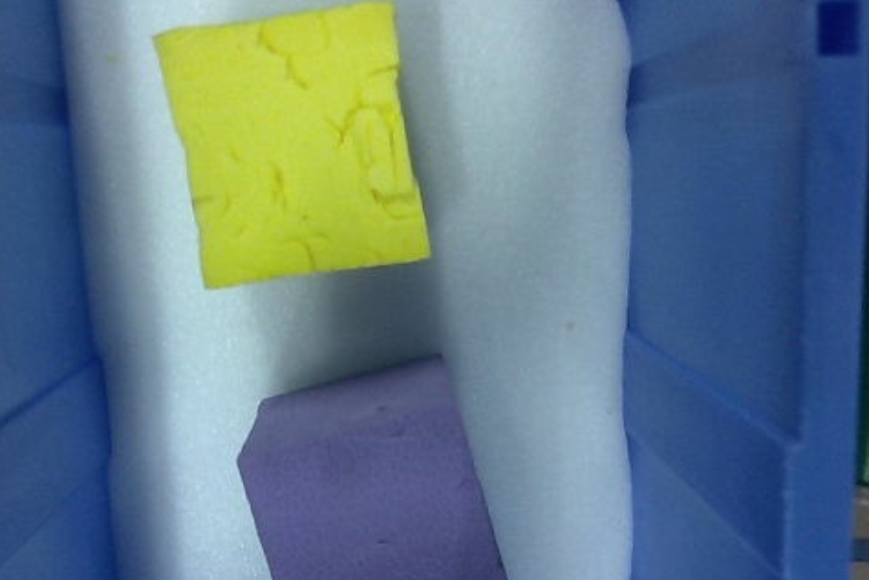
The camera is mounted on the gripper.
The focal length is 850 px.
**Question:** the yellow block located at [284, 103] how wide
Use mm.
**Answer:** ~51 millimetres

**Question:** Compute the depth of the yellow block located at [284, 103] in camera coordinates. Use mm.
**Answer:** ~199 millimetres

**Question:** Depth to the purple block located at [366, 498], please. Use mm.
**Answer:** ~219 millimetres

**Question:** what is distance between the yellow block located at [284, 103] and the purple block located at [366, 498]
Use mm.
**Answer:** ~101 millimetres

